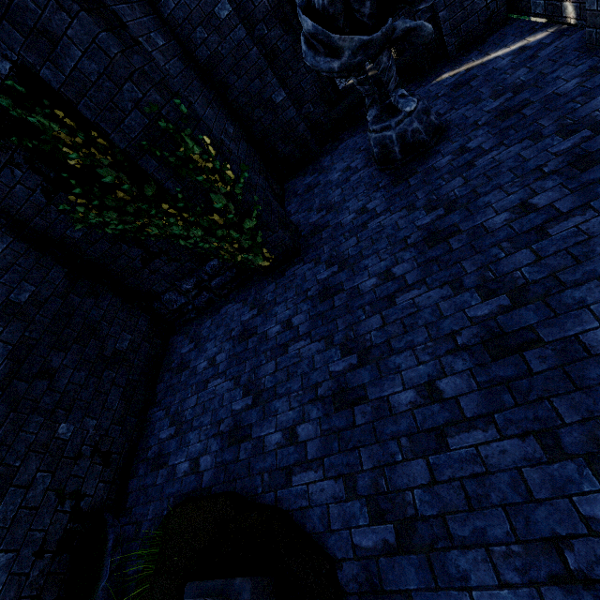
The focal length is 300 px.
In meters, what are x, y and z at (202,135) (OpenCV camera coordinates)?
(-1.23, -2.09, 3.81)

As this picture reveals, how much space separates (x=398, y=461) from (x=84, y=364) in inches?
183

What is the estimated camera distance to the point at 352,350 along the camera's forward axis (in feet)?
10.9

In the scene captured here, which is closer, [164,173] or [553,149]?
[553,149]

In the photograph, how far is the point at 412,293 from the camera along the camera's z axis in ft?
10.8

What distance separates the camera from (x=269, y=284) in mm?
5055

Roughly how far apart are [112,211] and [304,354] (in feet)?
11.4

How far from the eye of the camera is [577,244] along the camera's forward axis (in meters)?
2.56

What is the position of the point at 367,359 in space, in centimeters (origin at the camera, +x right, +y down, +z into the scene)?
(71, 63, 315)

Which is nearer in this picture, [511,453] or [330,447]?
[511,453]

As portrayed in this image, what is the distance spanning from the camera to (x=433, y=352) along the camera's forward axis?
109 inches

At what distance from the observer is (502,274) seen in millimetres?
2811

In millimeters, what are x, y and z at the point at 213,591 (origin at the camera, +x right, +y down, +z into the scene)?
(-652, 2187, 2254)

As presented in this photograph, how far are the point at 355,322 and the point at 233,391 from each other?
1938 mm

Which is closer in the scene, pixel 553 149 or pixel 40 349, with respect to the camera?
pixel 553 149

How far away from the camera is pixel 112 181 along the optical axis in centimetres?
402

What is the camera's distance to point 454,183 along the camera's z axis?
150 inches

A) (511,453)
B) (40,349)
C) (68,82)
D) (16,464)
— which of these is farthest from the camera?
(40,349)

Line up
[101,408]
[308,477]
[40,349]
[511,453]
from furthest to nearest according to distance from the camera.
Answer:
1. [101,408]
2. [40,349]
3. [308,477]
4. [511,453]

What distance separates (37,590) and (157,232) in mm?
4483

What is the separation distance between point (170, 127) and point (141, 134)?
0.41m

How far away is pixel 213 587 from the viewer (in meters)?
2.27

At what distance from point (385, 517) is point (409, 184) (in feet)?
13.2
